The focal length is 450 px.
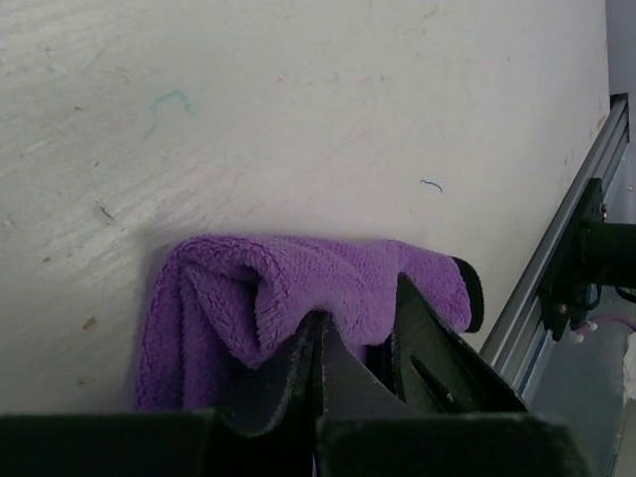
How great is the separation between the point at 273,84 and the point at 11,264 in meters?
0.096

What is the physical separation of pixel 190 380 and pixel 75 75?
0.085 metres

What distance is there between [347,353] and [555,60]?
38.6cm

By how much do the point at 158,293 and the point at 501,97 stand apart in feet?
0.868

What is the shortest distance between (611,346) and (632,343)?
13.1 cm

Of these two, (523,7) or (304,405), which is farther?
(523,7)

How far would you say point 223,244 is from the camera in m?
0.129

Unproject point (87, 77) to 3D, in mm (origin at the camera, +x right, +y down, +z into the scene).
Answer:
(-58, -40, 115)

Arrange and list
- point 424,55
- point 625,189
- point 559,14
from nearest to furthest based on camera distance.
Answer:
point 424,55 < point 559,14 < point 625,189

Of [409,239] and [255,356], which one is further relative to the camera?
[409,239]

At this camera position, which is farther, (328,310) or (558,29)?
(558,29)

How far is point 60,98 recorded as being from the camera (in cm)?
11.1

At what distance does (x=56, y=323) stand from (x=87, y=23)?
7.6cm

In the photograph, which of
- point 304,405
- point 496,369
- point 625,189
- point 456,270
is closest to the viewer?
point 304,405

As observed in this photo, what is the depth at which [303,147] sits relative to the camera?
0.169 metres

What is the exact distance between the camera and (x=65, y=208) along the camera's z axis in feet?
0.373

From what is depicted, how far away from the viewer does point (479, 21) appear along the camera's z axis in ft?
0.872

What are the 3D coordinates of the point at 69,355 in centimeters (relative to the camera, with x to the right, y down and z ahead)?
(-6.4, 3.0, 11.7)

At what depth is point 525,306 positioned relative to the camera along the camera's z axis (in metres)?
0.350

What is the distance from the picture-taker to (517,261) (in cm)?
34.2

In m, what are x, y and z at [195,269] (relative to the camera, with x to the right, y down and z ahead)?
(-0.035, 0.009, 0.128)

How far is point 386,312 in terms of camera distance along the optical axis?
0.164 m

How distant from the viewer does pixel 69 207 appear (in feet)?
0.375
